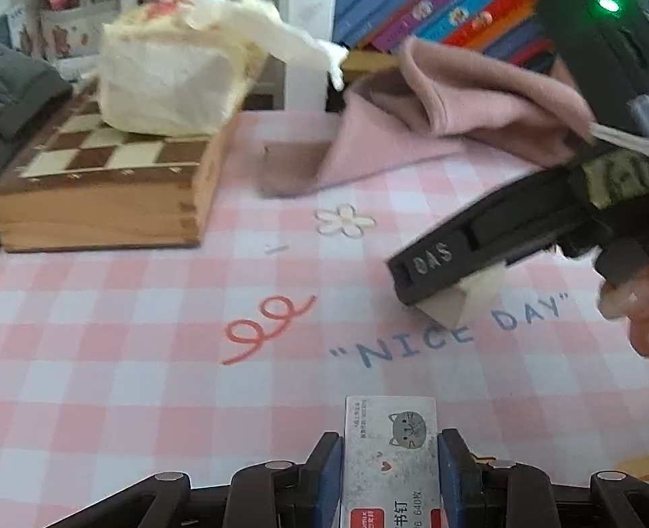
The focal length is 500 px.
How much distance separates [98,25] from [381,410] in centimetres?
61.1

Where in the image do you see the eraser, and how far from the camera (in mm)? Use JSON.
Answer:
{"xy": [471, 298], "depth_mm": 253}

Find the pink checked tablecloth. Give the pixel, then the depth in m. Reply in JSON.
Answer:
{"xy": [124, 342], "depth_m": 0.249}

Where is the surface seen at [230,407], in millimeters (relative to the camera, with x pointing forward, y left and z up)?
(223, 45, -65)

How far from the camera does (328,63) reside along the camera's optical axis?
28.1 centimetres

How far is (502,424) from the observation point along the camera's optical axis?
219mm

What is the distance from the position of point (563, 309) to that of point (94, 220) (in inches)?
11.66

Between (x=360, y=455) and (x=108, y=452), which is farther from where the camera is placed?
(x=108, y=452)

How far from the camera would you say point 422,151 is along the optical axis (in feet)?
1.30

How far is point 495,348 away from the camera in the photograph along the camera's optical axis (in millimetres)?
257

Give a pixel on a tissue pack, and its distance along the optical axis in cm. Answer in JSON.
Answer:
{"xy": [171, 65], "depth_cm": 28.3}

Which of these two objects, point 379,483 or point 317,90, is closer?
point 379,483

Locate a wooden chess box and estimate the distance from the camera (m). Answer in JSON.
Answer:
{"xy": [124, 180], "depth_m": 0.281}

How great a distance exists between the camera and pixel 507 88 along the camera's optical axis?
15.56 inches

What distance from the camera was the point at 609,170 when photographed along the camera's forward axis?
0.12m

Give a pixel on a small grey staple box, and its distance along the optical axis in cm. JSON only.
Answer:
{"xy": [390, 480], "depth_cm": 12.1}

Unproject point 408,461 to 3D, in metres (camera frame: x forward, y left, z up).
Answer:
(0.126, -0.022, -0.053)

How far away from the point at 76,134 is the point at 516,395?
33.4 centimetres

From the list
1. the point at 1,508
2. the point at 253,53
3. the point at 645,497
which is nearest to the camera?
the point at 645,497

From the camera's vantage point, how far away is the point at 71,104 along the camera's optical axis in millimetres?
375

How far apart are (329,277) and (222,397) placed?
10.0cm

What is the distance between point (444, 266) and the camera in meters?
0.18
